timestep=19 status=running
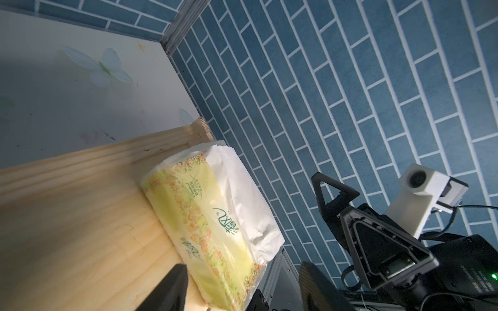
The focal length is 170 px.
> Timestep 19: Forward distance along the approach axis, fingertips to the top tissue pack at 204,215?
The gripper's remaining advance to be level with the top tissue pack at 204,215 is 4.2 cm.
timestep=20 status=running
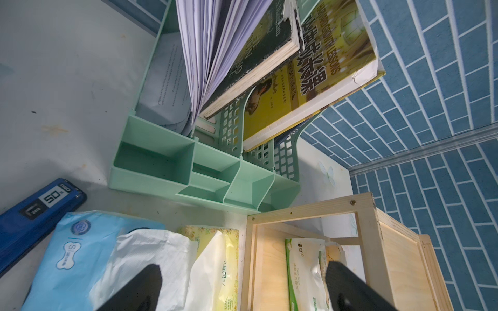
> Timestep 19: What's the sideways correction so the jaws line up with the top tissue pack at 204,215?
Centering the tool tip on the top tissue pack at 204,215 calls for a sideways translation of 3.0 cm left.
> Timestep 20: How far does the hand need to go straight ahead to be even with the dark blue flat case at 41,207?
Moving straight along its axis, the tool tip reaches the level of the dark blue flat case at 41,207 after 7.6 cm.
